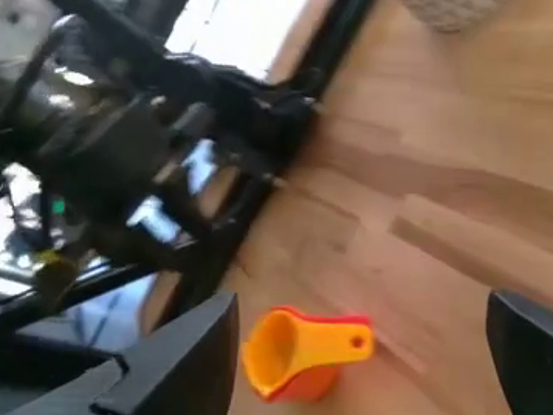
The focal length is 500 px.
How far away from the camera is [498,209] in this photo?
39.5 cm

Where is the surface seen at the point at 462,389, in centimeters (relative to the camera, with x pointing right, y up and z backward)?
(14.0, -13.6, -36.0)

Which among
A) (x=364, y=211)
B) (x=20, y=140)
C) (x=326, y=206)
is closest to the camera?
(x=20, y=140)

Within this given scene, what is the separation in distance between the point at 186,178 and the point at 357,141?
10.06 inches

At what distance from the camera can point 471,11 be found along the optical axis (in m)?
0.478

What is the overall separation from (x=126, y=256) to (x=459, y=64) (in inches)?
14.36

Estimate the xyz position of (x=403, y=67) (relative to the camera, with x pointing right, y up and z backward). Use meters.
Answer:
(0.143, 0.157, -0.556)

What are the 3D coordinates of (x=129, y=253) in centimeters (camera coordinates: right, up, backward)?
(-9.9, -3.1, -34.9)

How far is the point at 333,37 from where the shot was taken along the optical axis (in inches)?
26.06

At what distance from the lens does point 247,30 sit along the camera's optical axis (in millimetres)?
2963

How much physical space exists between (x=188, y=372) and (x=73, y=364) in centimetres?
60.5

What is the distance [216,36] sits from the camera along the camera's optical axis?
3.067 meters

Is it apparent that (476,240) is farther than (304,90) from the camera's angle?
No

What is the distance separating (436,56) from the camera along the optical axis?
52.2 cm

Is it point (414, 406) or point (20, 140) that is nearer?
point (20, 140)

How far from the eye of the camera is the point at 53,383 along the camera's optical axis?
0.607m

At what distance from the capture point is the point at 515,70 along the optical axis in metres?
0.435

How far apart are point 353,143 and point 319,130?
74 mm

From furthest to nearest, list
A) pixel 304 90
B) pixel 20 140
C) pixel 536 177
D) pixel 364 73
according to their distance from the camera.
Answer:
1. pixel 304 90
2. pixel 364 73
3. pixel 536 177
4. pixel 20 140

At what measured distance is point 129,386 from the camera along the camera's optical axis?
66 millimetres

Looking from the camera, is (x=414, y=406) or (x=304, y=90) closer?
(x=414, y=406)

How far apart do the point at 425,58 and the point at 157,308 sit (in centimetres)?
50.5

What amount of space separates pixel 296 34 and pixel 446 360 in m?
0.550
